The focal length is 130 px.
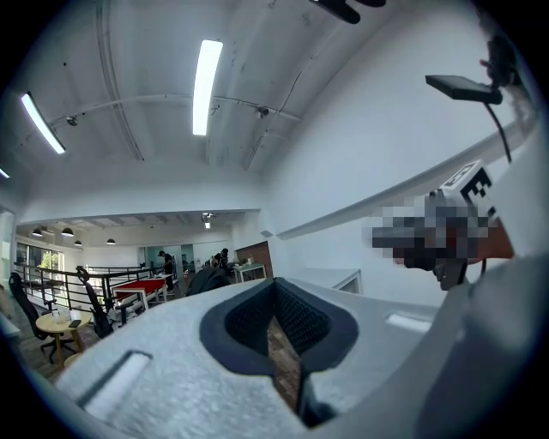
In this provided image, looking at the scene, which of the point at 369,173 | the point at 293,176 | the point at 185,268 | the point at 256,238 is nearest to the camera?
the point at 369,173

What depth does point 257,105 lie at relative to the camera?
4.648ft

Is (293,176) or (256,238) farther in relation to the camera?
(256,238)

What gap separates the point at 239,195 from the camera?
2.786 m

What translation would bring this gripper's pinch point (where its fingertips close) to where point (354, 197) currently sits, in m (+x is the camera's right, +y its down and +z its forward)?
(0.838, -0.251, 1.103)

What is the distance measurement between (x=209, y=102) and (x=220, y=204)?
1.830m

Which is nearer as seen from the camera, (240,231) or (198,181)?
(198,181)

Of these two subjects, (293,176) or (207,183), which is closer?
(293,176)

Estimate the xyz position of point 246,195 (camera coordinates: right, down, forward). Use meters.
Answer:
(-0.596, -0.486, 2.864)

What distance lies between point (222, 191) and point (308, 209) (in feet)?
5.996

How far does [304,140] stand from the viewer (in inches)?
69.23

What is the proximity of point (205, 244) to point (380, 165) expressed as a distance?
5.730 metres

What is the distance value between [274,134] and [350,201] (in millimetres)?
1672

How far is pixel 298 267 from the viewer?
7.686 ft

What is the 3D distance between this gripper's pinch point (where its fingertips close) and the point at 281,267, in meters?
2.789

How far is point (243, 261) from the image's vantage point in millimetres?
3987

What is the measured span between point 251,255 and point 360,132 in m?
4.625

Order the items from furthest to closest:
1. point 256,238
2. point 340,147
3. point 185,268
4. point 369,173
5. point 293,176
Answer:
1. point 185,268
2. point 256,238
3. point 293,176
4. point 340,147
5. point 369,173

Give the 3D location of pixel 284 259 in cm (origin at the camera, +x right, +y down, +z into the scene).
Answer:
(23.7, 90.9, 266.5)

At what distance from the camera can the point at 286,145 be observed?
2.161 metres

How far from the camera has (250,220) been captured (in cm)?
423.7

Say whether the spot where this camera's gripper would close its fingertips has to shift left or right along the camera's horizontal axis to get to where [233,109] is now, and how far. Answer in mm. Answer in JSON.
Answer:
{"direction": "left", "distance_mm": 614}

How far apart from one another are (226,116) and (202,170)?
1.311m

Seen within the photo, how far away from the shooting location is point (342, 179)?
1.312 metres

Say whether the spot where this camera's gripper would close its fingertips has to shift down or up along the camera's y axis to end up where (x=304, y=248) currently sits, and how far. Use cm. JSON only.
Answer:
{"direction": "down", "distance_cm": 49.8}

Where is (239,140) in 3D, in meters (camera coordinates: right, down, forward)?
(-0.660, -1.515, 2.313)

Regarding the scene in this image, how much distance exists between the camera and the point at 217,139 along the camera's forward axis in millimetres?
2078
